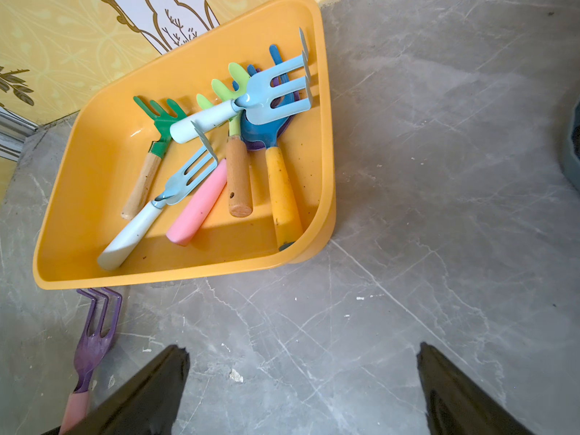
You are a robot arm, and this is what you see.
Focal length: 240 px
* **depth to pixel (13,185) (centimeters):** 52.6
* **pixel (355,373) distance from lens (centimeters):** 18.7
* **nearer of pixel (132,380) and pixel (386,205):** pixel (132,380)
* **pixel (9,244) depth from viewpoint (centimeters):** 45.7
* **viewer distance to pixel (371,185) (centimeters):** 22.5
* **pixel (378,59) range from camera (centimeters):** 26.2
